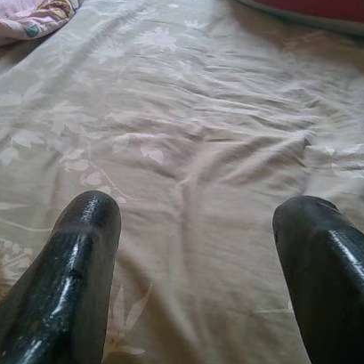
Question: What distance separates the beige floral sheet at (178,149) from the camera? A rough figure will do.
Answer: Close to 0.46 metres.

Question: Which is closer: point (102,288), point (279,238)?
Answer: Point (102,288) is closest.

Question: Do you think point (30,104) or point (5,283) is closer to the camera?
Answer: Point (5,283) is the nearer one.

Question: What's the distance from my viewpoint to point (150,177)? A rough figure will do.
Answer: Roughly 0.42 metres from the viewpoint.

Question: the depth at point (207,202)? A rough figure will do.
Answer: Somewhere near 0.40 metres.

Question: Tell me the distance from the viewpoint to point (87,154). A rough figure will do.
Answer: 0.43 metres or so.

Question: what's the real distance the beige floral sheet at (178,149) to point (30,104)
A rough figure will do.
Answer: Estimated: 0.21 metres.

